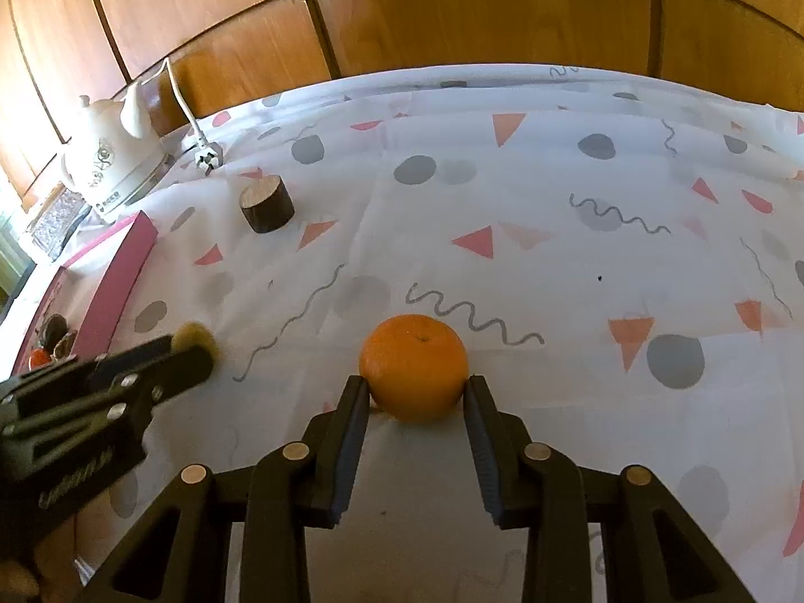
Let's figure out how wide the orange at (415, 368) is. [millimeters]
37 mm
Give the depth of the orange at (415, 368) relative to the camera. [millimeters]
107 mm
